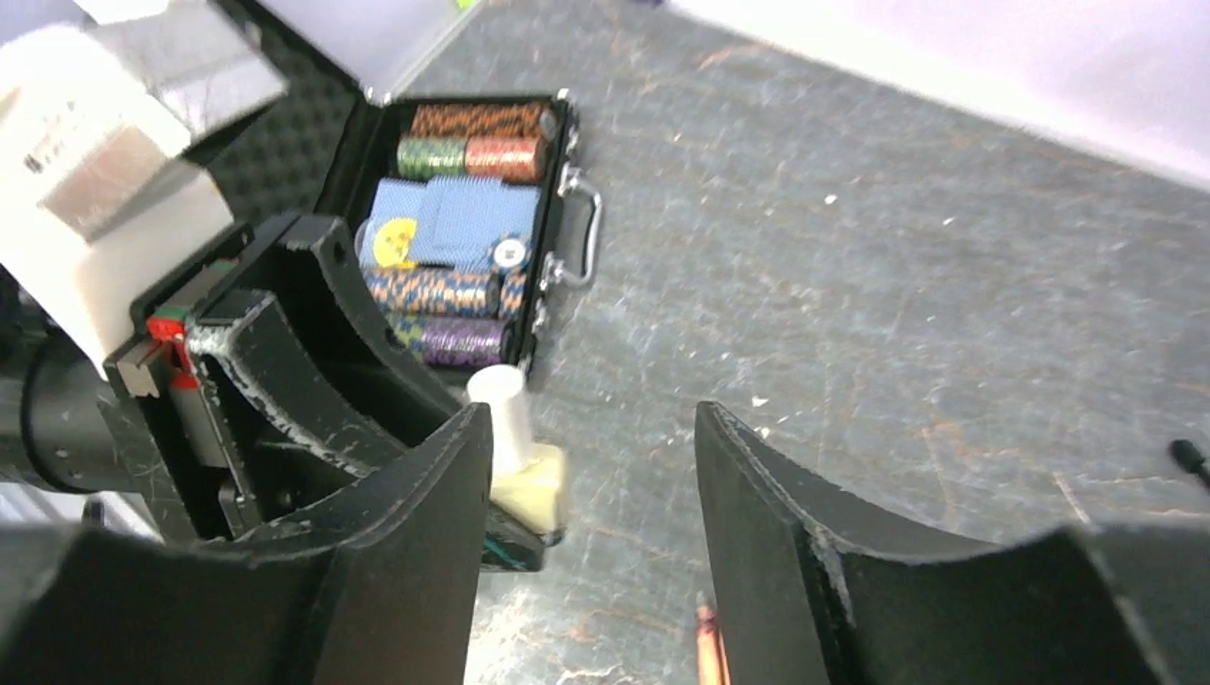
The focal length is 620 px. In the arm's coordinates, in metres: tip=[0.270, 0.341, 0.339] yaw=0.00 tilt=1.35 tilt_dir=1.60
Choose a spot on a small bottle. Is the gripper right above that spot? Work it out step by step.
Small bottle: at (527, 464)
Going straight down, the gripper lands at: (662, 567)
Error right in the picture ≈ -0.028 m
Error up in the picture ≈ 0.000 m
Picture right, in the arm's axes = (cos(yaw), sin(yaw)) = (cos(0.00), sin(0.00)) = (1.000, 0.000)
Picture up, in the arm's axes = (-sin(yaw), cos(yaw)) = (0.000, 1.000)
Move = error right * picture right + error up * picture up = -0.028 * (1.000, 0.000) + 0.000 * (0.000, 1.000) = (-0.028, 0.000) m
New position = tip + move = (0.270, 0.341) + (-0.028, 0.000) = (0.242, 0.341) m
Distance to move = sqrt((-0.028)^2 + 0.000^2) = 0.028 m
Lined up (within 0.02 m)? 0.028 >= 0.02, so no
